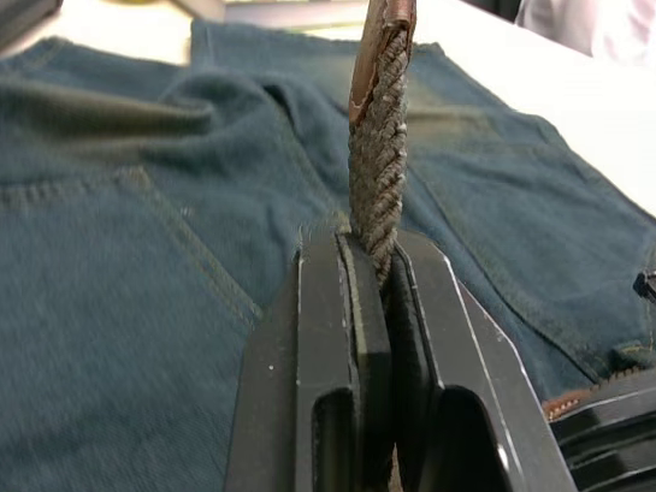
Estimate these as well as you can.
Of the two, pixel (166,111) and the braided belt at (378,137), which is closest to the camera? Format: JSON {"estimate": "braided belt at (378,137)"}
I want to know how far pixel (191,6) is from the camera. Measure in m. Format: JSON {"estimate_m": 0.505}
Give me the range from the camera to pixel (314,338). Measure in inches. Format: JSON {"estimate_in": 2.4}
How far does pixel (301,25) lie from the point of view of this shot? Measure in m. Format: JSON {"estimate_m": 0.521}
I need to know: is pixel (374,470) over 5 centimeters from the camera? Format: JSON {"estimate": true}
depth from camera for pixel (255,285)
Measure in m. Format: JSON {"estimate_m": 0.225}
